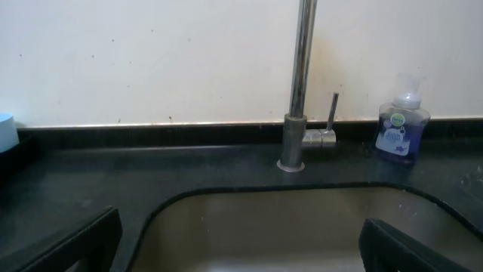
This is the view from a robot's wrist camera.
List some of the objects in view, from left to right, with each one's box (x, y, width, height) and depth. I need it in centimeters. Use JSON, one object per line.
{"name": "kitchen sink", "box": [132, 188, 351, 84], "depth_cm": 42.8}
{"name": "metal faucet", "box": [277, 0, 61, 172], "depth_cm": 41.4}

